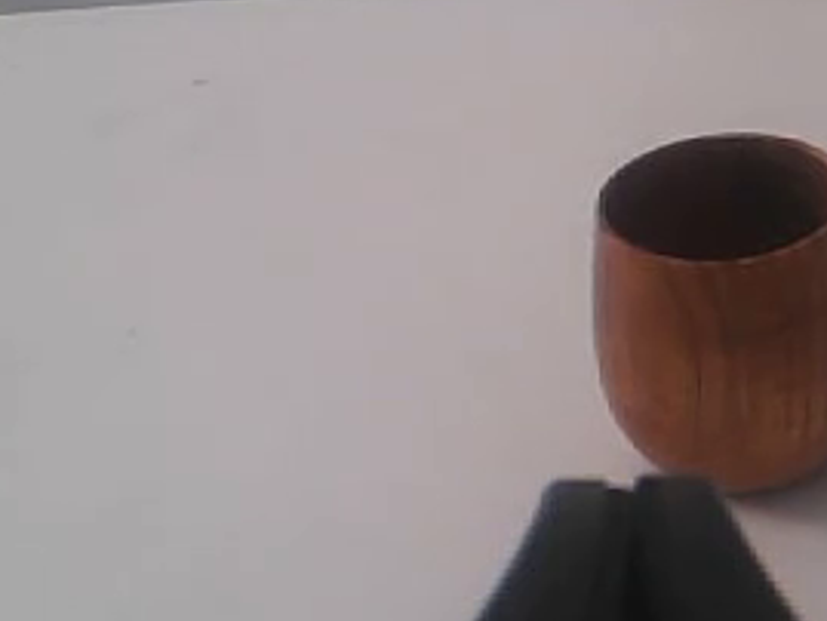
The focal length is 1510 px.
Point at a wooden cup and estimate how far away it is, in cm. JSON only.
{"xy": [736, 302], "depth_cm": 35.9}
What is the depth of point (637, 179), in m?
0.401
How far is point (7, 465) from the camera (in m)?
0.450
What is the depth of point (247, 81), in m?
0.670
